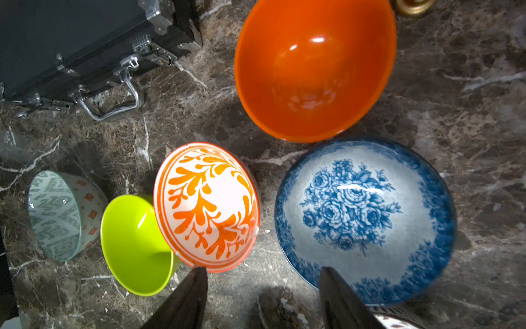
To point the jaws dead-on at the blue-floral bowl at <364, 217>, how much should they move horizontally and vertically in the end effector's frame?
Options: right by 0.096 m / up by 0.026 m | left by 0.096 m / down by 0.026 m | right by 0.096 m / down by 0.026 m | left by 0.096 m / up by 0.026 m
right by 0.096 m / down by 0.026 m
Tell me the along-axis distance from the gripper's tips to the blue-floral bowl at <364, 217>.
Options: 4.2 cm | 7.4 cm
7.4 cm
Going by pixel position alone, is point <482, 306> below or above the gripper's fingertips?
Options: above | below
below
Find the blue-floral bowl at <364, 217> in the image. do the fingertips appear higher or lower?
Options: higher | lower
lower
